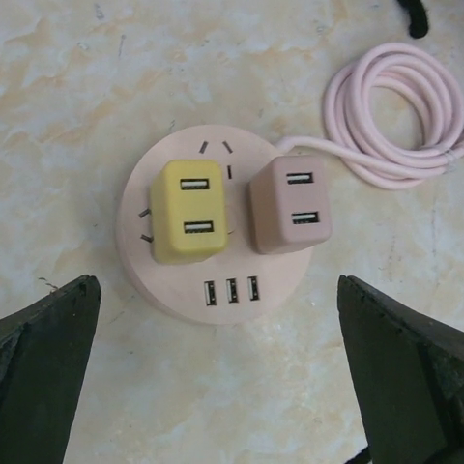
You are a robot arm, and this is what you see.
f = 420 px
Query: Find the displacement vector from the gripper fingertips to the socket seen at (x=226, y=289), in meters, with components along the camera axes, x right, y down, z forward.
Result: (0.005, 0.010, 0.065)
